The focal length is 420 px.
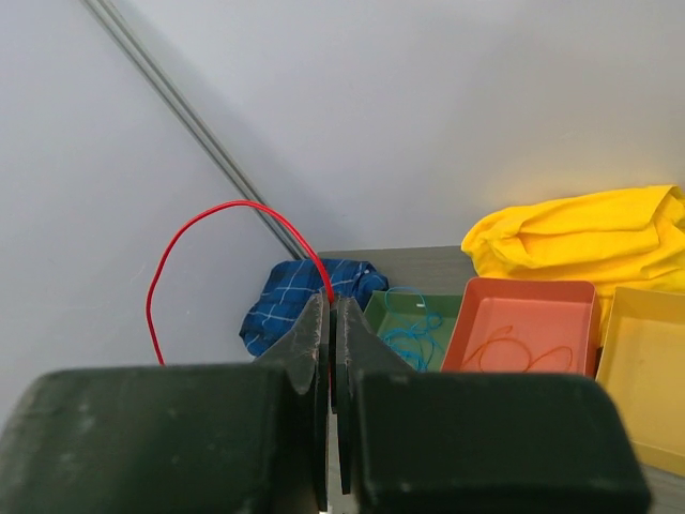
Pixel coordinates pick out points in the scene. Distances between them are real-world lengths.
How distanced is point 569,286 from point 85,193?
805 mm

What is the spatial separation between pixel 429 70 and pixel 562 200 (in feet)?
0.887

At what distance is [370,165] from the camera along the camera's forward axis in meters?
0.783

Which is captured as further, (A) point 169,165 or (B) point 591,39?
(A) point 169,165

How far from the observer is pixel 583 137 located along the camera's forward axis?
0.572m

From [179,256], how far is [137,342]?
7.33 inches

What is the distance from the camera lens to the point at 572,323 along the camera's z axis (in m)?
0.596

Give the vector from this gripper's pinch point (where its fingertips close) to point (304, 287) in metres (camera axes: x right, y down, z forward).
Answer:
(-0.087, 0.052, 0.798)

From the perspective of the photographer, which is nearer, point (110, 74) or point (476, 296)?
point (476, 296)

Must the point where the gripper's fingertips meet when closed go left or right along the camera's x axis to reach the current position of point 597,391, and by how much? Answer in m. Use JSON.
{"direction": "right", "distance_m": 0.024}

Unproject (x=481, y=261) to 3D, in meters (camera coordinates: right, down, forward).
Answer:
(0.229, 0.009, 0.701)

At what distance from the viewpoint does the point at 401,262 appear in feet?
2.948

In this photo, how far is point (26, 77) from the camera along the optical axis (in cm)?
67.2

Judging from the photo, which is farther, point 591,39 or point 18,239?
point 18,239

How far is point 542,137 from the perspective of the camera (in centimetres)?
59.9

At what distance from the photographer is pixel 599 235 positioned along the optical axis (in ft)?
1.865

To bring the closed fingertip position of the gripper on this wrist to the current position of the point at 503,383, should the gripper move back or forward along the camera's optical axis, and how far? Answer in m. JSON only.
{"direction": "back", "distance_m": 0.116}

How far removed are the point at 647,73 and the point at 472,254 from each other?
0.333m

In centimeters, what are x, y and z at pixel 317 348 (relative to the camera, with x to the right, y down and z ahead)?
(-0.6, 2.1, 9.4)

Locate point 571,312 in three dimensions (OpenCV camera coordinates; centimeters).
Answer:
(33.0, 8.1, 60.6)

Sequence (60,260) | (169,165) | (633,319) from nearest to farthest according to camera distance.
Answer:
1. (633,319)
2. (60,260)
3. (169,165)

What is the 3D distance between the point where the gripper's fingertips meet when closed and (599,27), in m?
0.515

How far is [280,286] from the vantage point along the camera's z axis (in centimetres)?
97.9

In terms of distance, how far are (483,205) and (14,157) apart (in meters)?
0.777

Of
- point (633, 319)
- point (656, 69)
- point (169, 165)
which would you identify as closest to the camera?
point (656, 69)

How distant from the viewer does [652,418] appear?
0.485 metres

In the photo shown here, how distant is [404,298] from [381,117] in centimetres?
31.3
